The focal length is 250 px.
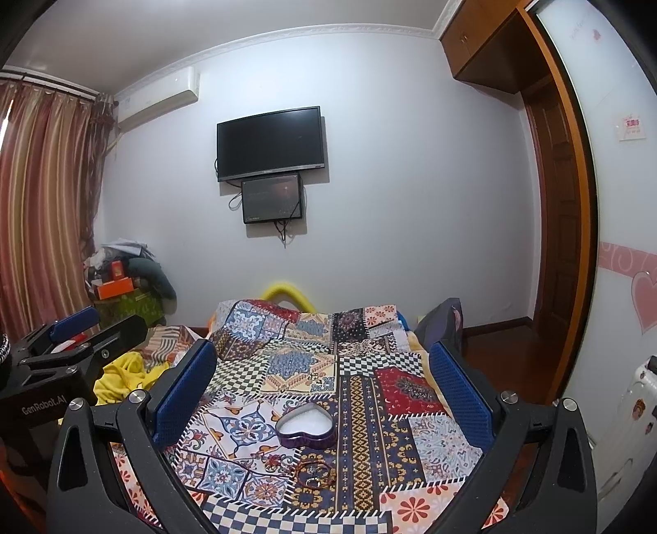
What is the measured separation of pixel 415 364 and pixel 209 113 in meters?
2.020

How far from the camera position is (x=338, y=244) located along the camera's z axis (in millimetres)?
1658

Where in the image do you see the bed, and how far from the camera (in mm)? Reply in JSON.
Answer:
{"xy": [394, 436], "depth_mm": 341}

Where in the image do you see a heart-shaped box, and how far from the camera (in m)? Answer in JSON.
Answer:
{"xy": [306, 425], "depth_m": 0.376}

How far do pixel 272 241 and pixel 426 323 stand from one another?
1172mm

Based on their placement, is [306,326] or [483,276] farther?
[483,276]

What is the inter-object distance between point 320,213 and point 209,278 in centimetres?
93.4

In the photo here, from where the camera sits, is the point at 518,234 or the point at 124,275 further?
the point at 518,234

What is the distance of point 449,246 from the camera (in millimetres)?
1612

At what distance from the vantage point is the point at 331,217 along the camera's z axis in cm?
162.6

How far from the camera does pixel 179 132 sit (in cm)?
155.0

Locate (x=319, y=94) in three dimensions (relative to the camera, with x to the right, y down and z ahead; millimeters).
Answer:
(-5, -1234, 1456)

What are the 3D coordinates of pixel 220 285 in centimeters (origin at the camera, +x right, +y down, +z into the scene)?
(-72.9, 10.3, 176.1)

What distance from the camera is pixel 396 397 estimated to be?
44.7cm

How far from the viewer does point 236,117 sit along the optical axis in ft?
4.978

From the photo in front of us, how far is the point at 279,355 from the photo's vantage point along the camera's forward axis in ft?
2.168

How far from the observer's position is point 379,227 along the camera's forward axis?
1620 millimetres

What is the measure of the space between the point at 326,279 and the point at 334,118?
1.109 metres
